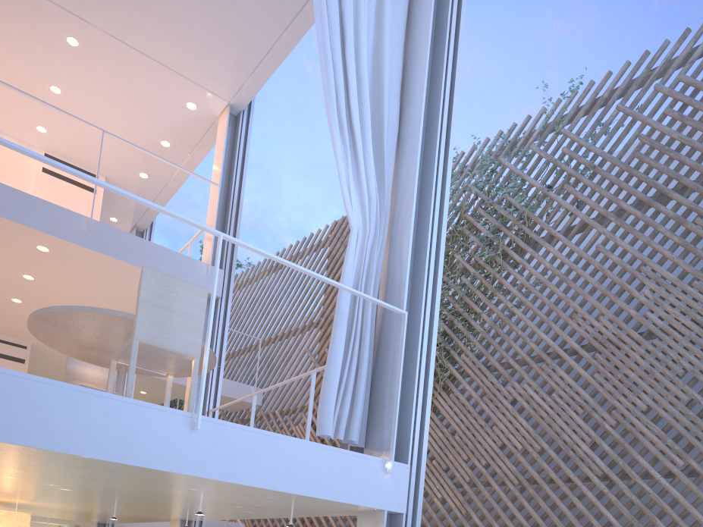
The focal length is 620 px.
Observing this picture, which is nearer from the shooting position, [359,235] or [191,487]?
[191,487]

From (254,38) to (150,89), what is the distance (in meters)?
0.81

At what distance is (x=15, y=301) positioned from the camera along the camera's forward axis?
431 cm

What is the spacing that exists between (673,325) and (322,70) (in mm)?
2145

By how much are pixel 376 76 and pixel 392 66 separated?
0.06m

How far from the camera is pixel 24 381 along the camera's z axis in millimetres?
1438

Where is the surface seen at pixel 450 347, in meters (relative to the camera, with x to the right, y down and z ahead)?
(0.68, 0.54, 4.45)

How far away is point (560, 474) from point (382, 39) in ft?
11.6

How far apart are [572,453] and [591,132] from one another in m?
2.01

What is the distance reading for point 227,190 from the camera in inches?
169

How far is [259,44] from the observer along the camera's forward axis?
4012mm

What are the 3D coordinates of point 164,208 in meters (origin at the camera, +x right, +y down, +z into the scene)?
(-0.47, -0.12, 1.77)

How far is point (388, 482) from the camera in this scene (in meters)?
1.93

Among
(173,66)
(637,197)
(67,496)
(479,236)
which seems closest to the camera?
(67,496)

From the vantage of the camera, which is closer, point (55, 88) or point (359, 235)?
point (359, 235)

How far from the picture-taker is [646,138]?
3978 millimetres

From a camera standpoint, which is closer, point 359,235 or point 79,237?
point 359,235

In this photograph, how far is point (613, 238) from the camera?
384cm

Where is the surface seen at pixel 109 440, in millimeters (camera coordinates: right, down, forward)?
(-590, 403, 1488)

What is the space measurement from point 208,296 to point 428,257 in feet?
6.38

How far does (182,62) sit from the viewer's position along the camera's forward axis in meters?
4.19

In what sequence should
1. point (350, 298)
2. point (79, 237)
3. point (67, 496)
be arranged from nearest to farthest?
point (350, 298) → point (67, 496) → point (79, 237)

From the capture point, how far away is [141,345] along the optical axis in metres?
1.80
